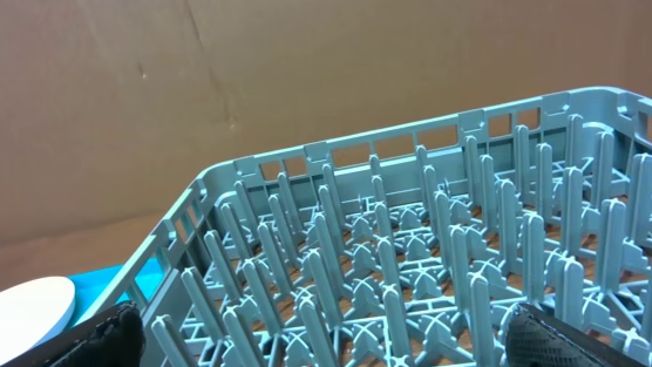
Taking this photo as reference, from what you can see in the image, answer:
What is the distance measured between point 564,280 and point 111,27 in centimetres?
61.9

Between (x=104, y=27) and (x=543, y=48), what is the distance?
24.92 inches

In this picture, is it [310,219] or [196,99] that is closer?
[310,219]

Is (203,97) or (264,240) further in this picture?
(203,97)

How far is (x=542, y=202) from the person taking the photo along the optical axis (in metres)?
0.382

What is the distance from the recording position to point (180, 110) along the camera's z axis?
1.953ft

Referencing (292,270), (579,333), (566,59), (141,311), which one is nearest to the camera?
(579,333)

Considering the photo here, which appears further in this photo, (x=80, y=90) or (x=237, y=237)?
(x=80, y=90)

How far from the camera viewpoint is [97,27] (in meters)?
0.542

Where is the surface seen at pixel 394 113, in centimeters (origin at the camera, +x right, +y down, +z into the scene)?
(10.6, -10.9, 59.2)

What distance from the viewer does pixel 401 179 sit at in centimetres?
47.3

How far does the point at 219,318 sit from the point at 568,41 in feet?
1.918

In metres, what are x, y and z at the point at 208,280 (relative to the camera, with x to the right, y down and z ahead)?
(-0.130, 0.107, 0.418)

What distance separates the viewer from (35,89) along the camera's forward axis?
22.91 inches

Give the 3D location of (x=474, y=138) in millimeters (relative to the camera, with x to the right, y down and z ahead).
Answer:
(167, -50, 429)

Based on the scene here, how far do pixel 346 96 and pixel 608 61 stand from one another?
0.385 meters

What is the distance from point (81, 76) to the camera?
0.572 m

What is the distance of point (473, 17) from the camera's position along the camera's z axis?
20.87 inches

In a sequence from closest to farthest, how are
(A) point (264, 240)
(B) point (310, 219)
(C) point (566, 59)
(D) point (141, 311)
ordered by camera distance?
(D) point (141, 311), (A) point (264, 240), (B) point (310, 219), (C) point (566, 59)

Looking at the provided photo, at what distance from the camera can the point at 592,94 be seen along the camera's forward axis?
1.346 ft

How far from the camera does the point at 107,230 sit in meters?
0.663

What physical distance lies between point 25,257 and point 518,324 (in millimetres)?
794

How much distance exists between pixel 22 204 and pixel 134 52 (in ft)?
1.213
